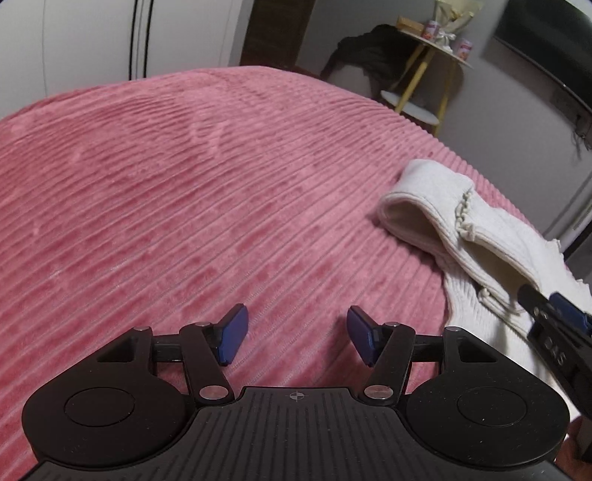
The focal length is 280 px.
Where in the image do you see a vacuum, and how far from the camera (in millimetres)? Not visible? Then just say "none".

none

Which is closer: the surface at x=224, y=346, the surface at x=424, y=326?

surface at x=224, y=346

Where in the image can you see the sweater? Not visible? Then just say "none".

x=481, y=266

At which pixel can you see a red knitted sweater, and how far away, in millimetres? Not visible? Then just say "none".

none

